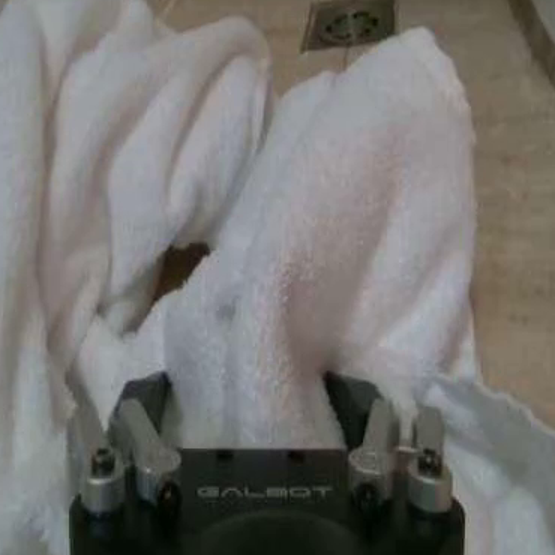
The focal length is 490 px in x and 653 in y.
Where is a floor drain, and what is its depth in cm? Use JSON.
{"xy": [363, 17], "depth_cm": 54.5}
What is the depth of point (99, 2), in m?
0.35
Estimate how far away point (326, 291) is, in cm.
20.5
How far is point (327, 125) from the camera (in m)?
0.23
